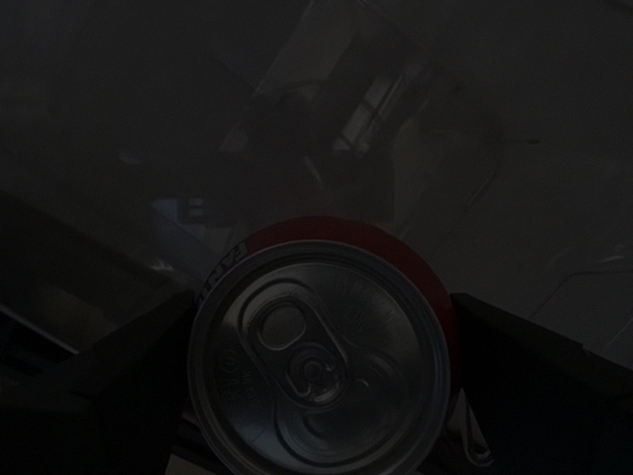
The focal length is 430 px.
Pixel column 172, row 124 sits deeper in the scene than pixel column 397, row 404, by 4 inches.
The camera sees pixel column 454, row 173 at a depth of 9 inches.
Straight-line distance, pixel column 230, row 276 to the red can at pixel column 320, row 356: 1 inch.
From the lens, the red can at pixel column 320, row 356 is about 4 inches away.
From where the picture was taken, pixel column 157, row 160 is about 8 inches away.
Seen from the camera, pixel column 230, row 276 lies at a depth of 4 inches.
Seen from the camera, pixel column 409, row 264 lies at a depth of 4 inches.
